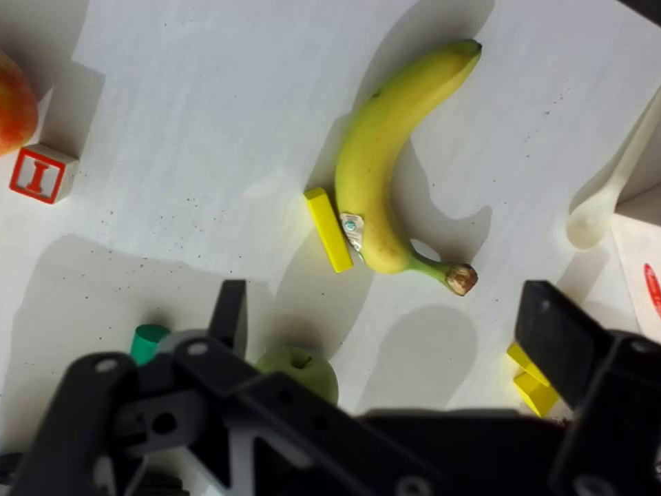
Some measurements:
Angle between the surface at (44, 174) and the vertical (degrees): 89
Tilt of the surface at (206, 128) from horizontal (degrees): 0
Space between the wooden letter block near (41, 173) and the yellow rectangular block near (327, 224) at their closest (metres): 0.161
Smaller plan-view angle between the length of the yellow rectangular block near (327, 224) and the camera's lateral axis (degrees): 68
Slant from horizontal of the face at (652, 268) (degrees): 88
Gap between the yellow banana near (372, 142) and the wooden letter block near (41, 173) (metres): 0.180
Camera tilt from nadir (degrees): 20
